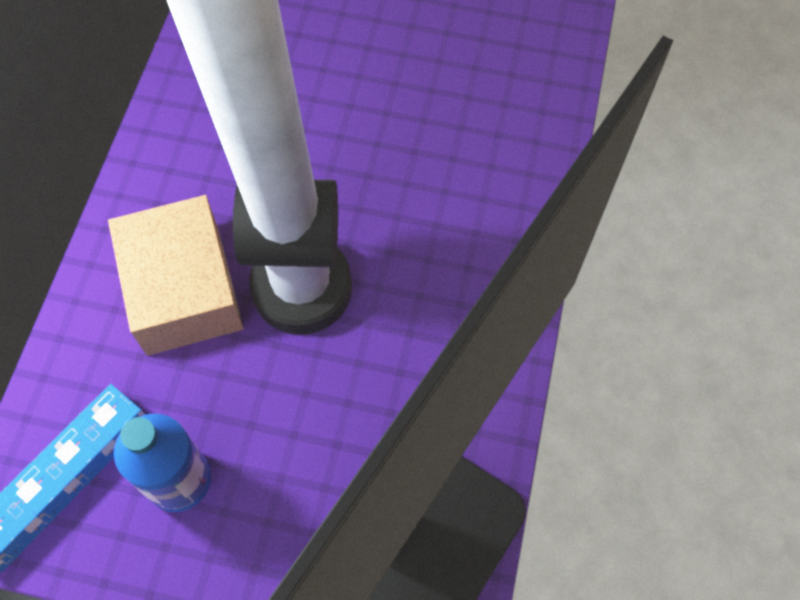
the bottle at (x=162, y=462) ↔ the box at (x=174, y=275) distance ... 23.1 centimeters
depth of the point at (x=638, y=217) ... 205.3 centimeters
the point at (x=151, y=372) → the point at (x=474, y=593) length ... 41.9 centimeters
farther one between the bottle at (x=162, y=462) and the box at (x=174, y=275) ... the box
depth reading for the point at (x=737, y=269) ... 200.0 centimeters
